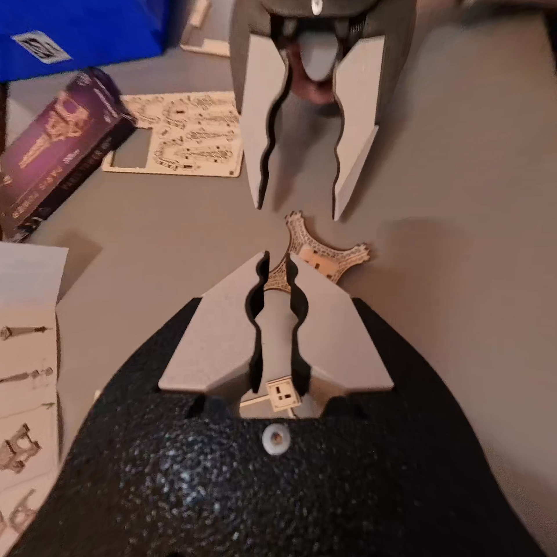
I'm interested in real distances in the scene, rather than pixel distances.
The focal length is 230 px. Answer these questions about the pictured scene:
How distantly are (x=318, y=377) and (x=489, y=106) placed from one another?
0.27 meters

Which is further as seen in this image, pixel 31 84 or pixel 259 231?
pixel 31 84

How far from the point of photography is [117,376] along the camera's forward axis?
66 mm

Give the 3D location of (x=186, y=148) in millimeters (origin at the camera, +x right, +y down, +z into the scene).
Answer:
(-97, -136, 245)

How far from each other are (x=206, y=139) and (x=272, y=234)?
0.13m

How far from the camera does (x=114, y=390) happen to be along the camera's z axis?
0.06 metres

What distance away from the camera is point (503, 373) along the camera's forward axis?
0.576ft

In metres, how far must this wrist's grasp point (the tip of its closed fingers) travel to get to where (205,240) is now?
0.11

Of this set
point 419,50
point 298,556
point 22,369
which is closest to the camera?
point 298,556

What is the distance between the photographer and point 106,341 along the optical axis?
245 millimetres

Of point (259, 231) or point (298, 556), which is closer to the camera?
point (298, 556)

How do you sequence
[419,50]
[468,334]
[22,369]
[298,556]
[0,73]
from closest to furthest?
[298,556]
[468,334]
[419,50]
[22,369]
[0,73]

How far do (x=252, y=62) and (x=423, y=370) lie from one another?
0.18 m

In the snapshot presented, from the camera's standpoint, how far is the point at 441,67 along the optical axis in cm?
20.5

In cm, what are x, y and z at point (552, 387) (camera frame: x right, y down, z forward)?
(19.8, 7.9, 16.9)

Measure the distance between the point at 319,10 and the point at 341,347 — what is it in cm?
17.1

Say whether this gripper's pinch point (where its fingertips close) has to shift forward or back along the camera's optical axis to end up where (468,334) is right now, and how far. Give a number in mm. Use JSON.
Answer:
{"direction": "forward", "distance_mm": 30}

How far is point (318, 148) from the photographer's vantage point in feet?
0.72

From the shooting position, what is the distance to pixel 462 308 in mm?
185

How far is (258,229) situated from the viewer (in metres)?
0.22

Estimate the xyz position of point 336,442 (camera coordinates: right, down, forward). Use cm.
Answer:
(1.2, 3.5, 4.9)

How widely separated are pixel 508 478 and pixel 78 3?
531 mm

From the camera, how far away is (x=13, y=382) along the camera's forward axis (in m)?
0.23

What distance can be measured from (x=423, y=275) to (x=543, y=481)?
0.16m

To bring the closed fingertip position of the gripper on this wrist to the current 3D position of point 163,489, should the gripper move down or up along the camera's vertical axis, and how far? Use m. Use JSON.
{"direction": "down", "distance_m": 0.053}

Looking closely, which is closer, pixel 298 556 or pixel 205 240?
pixel 298 556

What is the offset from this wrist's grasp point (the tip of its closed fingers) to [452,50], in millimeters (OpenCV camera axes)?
(153, -185, 52)
